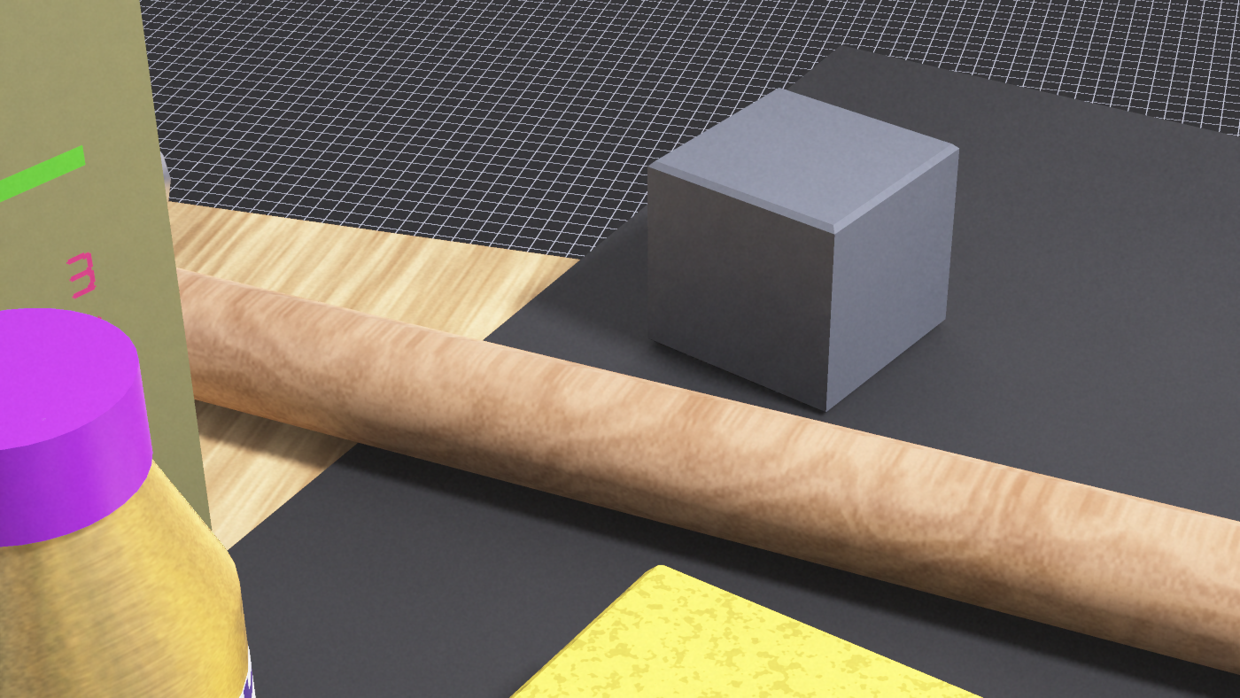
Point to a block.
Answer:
(800, 245)

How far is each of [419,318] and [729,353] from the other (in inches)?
2.85

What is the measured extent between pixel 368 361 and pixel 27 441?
177mm

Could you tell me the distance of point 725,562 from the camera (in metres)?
0.399

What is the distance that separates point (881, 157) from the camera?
441 mm

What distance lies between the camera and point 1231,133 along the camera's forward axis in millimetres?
2480

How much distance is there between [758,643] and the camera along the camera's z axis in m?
0.334

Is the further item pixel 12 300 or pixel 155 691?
pixel 12 300

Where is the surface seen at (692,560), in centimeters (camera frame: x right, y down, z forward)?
(1.3, 3.9, 40.0)

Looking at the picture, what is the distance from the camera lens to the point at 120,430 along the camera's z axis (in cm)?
24.7

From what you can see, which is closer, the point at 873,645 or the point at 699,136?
the point at 873,645

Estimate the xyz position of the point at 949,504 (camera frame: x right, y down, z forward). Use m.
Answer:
(0.056, 0.027, 0.375)

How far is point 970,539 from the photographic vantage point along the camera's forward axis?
0.373m

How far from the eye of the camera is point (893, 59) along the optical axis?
58.1 centimetres

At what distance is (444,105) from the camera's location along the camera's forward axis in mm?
2560

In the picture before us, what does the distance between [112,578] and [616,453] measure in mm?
156

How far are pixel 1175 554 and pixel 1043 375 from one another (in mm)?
94

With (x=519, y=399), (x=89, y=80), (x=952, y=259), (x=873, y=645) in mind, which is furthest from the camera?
(x=952, y=259)
